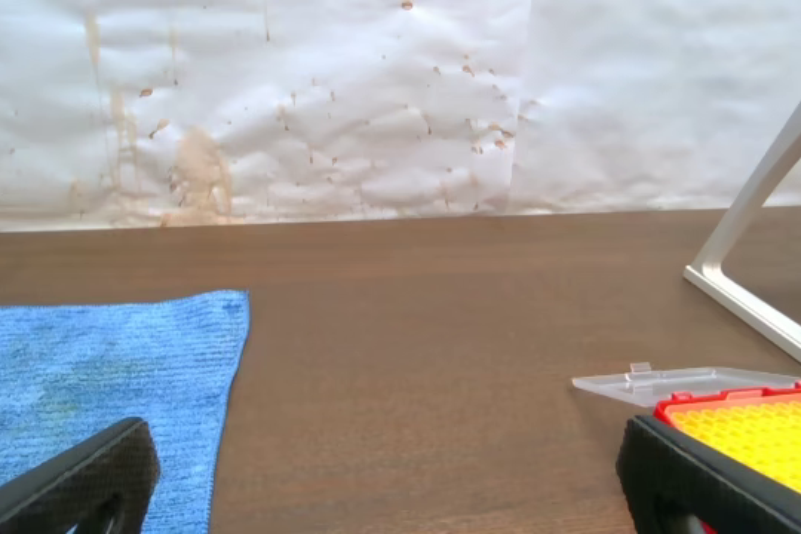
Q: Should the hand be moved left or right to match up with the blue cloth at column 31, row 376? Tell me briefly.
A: Easy: left.
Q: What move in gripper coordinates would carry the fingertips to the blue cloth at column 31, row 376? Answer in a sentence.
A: Go 26.7 cm left, 15.4 cm down and 19.2 cm forward.
